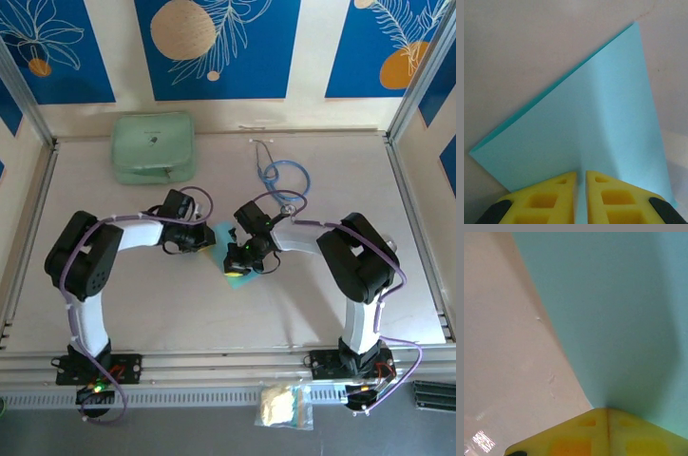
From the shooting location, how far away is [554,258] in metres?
0.075

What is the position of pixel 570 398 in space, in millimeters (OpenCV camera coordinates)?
(-2, 21, 106)

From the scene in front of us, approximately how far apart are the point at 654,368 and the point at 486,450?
21.0 centimetres

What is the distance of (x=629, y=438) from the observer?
0.235 ft

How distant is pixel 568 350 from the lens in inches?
3.61

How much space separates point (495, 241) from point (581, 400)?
0.208ft

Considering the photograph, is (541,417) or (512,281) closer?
(512,281)

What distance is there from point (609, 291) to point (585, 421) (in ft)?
0.132

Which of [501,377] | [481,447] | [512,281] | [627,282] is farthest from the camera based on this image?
[481,447]

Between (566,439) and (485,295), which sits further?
(485,295)

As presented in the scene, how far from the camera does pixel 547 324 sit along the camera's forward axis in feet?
0.303

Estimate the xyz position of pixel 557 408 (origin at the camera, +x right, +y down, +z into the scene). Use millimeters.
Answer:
(-8, 27, 117)

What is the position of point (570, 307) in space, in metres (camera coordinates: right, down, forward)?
(-0.002, -0.011, 0.081)

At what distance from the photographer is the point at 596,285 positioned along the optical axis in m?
0.070

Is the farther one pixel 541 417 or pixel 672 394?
pixel 541 417

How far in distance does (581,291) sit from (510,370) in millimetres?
70

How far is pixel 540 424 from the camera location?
0.451 feet

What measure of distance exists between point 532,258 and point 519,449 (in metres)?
0.053

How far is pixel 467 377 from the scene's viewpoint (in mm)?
177

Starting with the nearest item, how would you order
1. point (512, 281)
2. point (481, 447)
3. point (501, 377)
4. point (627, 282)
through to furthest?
point (627, 282)
point (512, 281)
point (501, 377)
point (481, 447)

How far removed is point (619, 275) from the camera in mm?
63

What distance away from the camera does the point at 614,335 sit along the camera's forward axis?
74mm
